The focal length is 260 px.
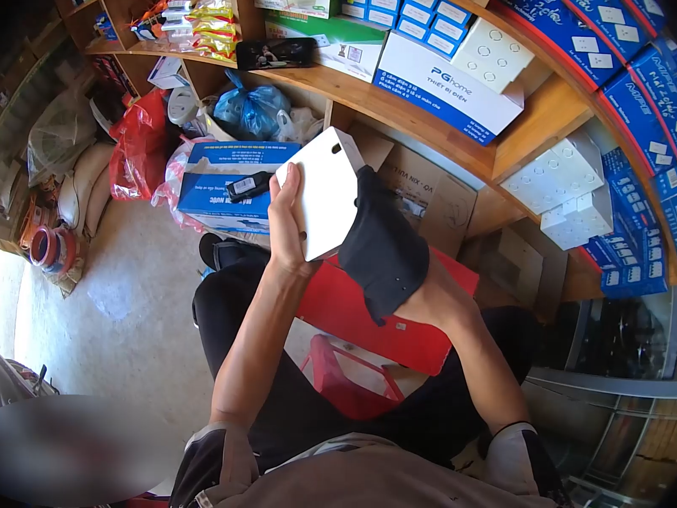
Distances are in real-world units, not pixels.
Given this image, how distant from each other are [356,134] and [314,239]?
585 millimetres

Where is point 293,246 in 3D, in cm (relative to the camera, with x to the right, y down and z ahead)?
(-5.3, -0.9, 30.6)

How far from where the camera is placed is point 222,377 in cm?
30.0

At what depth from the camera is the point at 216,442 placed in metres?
0.217

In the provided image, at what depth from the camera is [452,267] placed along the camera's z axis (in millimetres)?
486

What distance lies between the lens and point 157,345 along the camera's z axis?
0.925 meters

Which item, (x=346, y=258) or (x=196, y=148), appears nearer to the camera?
(x=346, y=258)

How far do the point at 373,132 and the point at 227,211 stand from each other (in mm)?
498

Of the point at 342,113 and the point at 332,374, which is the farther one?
the point at 342,113

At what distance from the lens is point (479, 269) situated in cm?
65.5

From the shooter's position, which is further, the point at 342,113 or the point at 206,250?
the point at 206,250

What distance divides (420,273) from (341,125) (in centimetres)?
65.1

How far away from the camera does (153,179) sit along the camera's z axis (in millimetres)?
857

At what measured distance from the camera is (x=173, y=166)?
32.49 inches

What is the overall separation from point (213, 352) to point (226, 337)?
0.043 metres

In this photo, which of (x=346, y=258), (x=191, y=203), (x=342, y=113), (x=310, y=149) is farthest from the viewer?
(x=342, y=113)

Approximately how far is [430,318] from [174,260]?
1.142 metres

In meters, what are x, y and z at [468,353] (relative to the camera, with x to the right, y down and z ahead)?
(0.154, 0.118, 0.265)

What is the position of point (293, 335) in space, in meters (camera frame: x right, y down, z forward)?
(-0.181, 0.329, 1.012)

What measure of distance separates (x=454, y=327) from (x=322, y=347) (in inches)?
25.69

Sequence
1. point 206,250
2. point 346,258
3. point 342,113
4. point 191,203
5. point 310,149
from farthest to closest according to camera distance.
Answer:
point 206,250
point 342,113
point 191,203
point 310,149
point 346,258

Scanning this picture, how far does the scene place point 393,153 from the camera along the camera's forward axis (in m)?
0.770

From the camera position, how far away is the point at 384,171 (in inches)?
30.87
